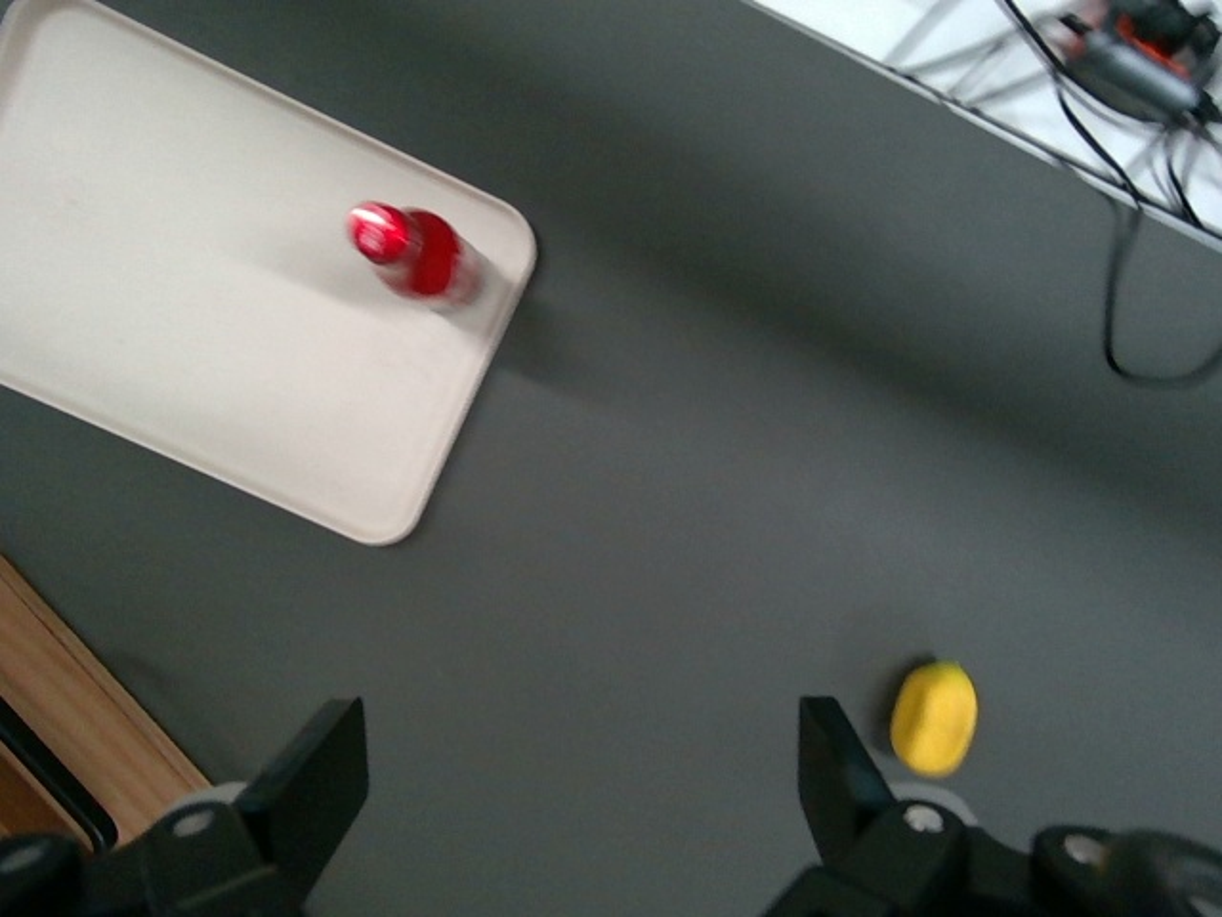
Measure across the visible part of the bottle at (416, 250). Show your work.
Real size: about 4.8 cm
Edges: (385, 282), (444, 222)
Size in the image = sqrt((444 - 385)^2 + (282 - 222)^2) = 84 px
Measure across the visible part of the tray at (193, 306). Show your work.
Real size: about 26.8 cm
Edges: (133, 439), (287, 100)
Size in the image = sqrt((287 - 133)^2 + (439 - 100)^2) = 372 px
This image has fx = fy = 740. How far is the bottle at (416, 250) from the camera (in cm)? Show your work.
Depth = focal length * real size / size in the image = 740 * 4.8 / 84 = 42.3 cm
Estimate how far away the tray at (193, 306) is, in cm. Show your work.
Depth = focal length * real size / size in the image = 740 * 26.8 / 372 = 53.3 cm
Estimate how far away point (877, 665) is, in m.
0.593
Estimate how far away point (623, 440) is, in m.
0.559
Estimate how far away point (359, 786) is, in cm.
14.0
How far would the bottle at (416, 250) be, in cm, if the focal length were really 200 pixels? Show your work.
Depth = focal length * real size / size in the image = 200 * 4.8 / 84 = 11.4 cm
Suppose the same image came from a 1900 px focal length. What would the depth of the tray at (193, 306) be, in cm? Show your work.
Depth = focal length * real size / size in the image = 1900 * 26.8 / 372 = 136.9 cm
